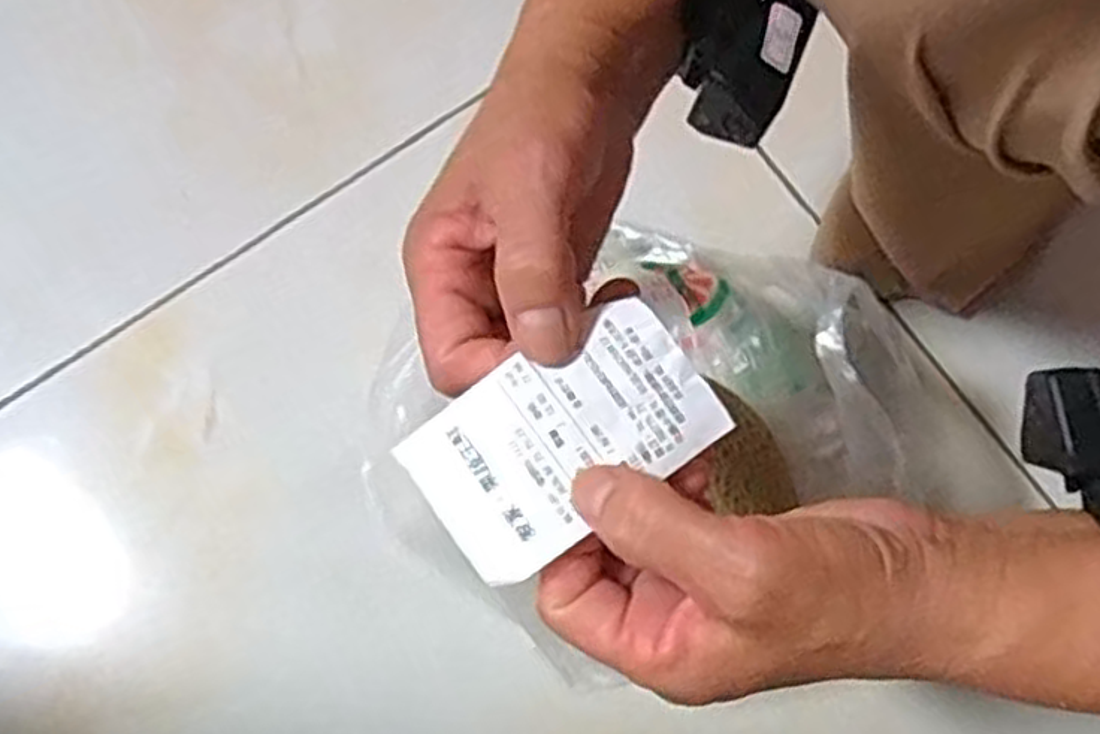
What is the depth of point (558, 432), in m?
0.287
